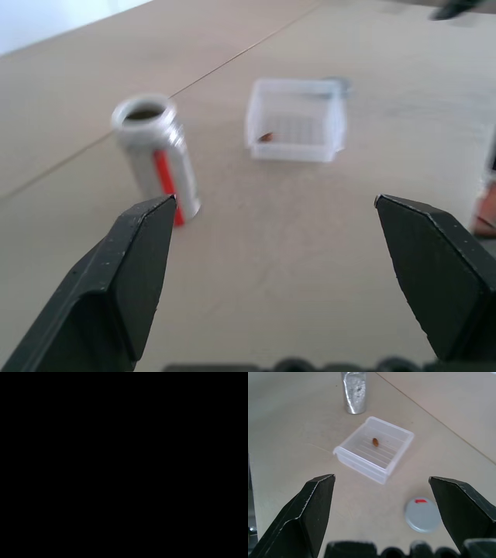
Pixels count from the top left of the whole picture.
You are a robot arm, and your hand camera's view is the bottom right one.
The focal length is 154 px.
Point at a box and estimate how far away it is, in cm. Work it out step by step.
Pixel: (375, 448)
Edge pixels: (357, 471), (387, 422)
Apparent size = sqrt((387 - 357)**2 + (471 - 422)**2) = 57 px
Physical size ~ 10.7 cm
Distance = focal length * physical size / apparent size = 154 * 10.7 / 57 = 28.9 cm
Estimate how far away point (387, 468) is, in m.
0.223
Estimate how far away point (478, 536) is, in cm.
6.2
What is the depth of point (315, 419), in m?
0.348
